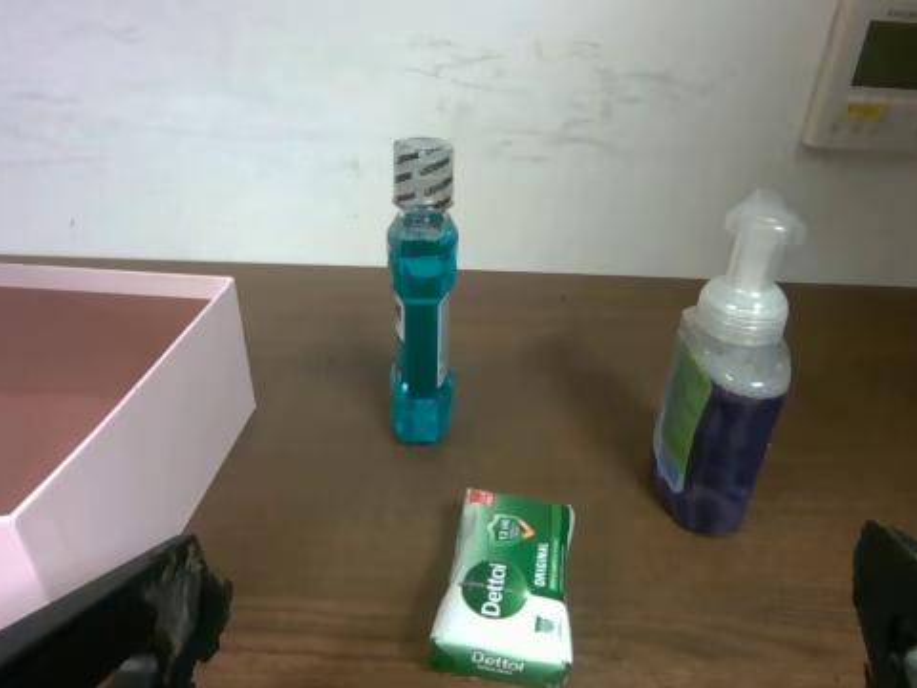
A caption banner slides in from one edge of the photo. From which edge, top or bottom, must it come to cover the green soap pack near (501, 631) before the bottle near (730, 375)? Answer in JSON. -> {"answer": "bottom"}
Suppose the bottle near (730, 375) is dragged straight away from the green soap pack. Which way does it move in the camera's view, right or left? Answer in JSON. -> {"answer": "right"}
